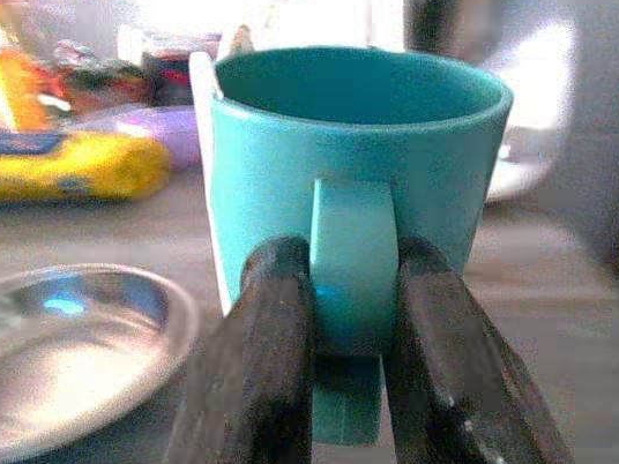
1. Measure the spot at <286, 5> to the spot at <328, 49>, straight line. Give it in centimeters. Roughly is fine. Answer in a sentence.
The direct distance between the spot at <286, 5> and the spot at <328, 49> works out to 62 centimetres.
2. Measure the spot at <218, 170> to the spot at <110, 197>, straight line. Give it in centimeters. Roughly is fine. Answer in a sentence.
The direct distance between the spot at <218, 170> and the spot at <110, 197> works out to 46 centimetres.
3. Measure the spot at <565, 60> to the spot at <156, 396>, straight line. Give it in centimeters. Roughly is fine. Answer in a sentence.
The direct distance between the spot at <565, 60> and the spot at <156, 396> works out to 49 centimetres.
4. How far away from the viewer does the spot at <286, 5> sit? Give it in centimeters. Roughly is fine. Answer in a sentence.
The picture puts the spot at <286, 5> at a depth of 71 centimetres.
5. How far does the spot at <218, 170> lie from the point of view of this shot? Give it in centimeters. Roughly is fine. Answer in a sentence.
Along the camera's viewing axis, the spot at <218, 170> is 11 centimetres out.
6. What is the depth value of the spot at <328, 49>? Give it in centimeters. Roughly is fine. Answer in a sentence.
In this image, the depth of the spot at <328, 49> is roughly 16 centimetres.
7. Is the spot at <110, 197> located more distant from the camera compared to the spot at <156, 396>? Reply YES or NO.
YES
